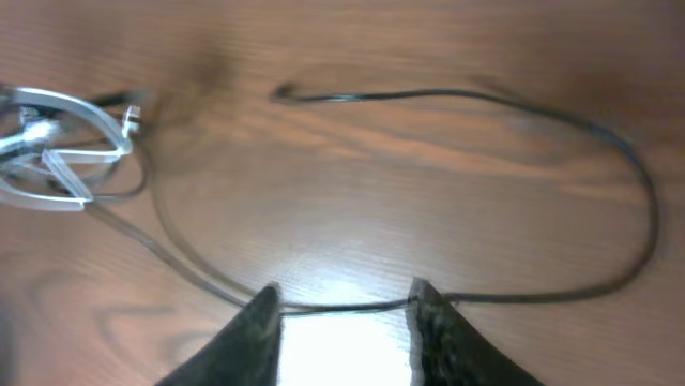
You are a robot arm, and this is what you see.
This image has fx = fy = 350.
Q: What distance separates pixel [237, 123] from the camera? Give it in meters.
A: 0.335 m
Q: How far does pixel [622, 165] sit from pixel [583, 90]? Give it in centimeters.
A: 5.9 cm
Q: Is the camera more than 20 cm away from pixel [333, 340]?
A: yes
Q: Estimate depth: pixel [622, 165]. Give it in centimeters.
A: 23.8 cm
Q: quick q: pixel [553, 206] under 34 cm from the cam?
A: yes
